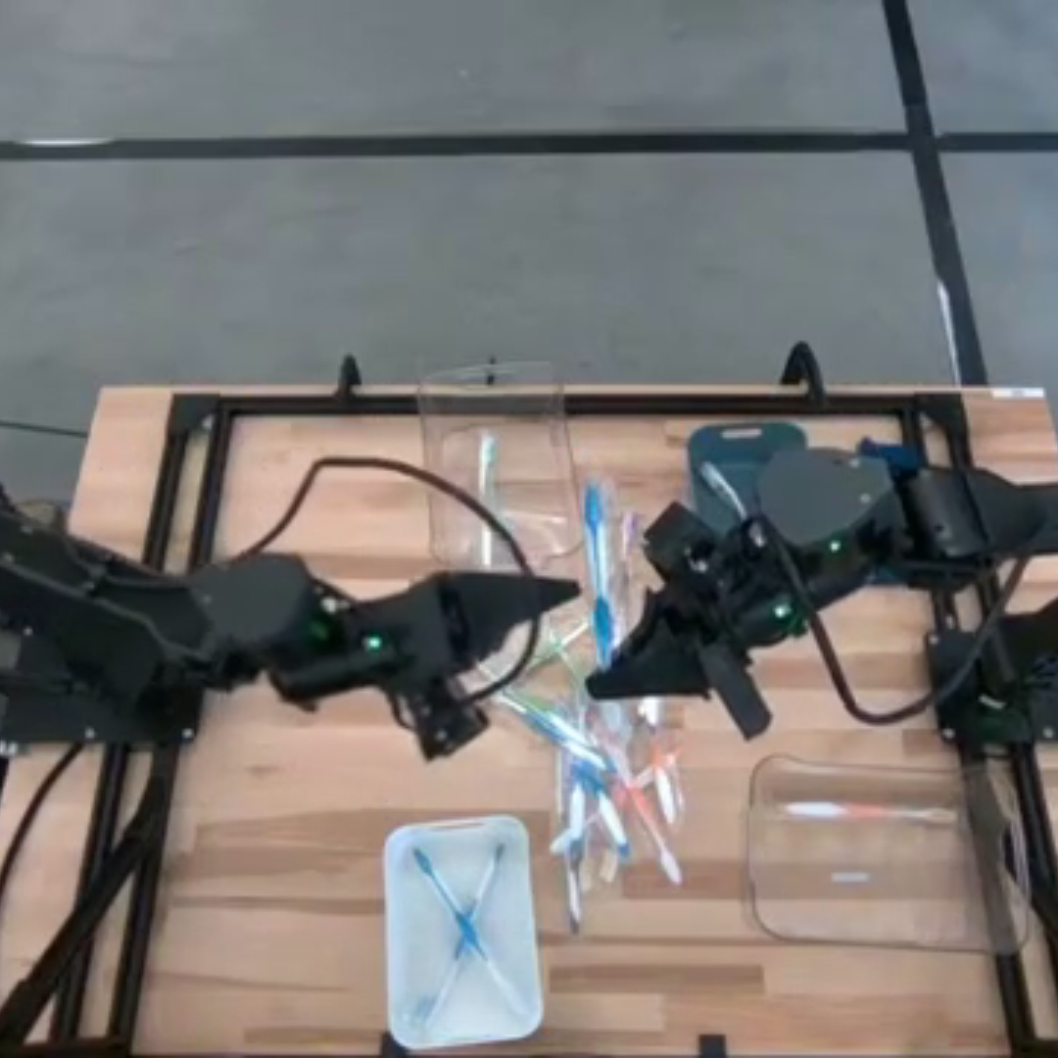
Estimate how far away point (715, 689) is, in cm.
53.6
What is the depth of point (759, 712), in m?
0.548
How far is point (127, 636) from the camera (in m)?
0.894
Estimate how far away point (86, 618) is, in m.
0.844
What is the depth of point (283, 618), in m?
0.543
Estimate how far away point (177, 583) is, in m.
0.642
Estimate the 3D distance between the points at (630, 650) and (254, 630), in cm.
24.7
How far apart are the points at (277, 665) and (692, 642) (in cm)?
26.1
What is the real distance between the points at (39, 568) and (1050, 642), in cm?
82.6
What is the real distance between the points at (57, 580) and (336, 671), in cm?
20.4
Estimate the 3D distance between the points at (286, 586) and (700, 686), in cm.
26.6
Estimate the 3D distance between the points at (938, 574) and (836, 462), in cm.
10.3
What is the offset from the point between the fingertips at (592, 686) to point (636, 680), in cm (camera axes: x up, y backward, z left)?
0.6, 1.5, -2.9
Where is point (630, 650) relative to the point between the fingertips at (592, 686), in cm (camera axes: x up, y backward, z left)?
2.4, 0.2, -2.6
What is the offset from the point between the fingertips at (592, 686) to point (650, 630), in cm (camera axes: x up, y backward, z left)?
3.8, 0.4, -4.0
